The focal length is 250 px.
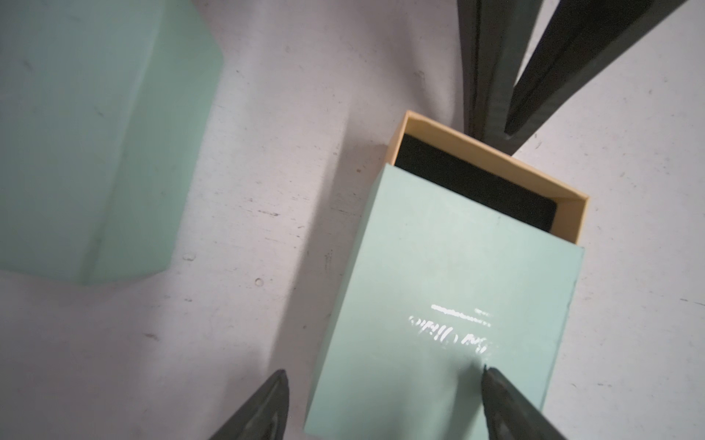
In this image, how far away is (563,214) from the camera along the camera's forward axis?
0.126m

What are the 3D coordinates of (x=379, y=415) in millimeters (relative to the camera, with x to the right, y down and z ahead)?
(6, 64, 89)

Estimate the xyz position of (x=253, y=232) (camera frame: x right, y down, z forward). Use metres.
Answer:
(-0.048, 0.003, 0.110)

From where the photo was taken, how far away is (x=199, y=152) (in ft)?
0.346

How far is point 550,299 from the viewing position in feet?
0.331

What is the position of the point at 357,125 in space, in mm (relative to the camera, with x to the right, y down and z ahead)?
(-2, -45, 117)

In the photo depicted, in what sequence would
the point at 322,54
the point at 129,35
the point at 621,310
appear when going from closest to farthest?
the point at 129,35 → the point at 322,54 → the point at 621,310

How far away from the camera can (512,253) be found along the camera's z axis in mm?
98

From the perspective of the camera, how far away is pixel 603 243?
0.473 ft

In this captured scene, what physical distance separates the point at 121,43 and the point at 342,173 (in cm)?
7.8

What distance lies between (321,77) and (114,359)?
0.143 m

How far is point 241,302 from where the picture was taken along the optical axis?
109 millimetres

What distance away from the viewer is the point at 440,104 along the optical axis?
0.408 feet

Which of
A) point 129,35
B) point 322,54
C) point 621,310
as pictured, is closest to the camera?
point 129,35

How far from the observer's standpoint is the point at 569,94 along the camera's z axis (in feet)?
0.282

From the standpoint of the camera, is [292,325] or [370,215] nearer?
[370,215]

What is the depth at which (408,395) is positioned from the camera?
90mm

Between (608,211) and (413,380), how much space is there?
15.0cm

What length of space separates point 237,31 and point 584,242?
20.5cm

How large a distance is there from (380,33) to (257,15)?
0.056 metres

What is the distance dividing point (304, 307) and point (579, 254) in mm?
121

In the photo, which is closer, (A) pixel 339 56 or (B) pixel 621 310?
(A) pixel 339 56

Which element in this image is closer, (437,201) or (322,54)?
(437,201)
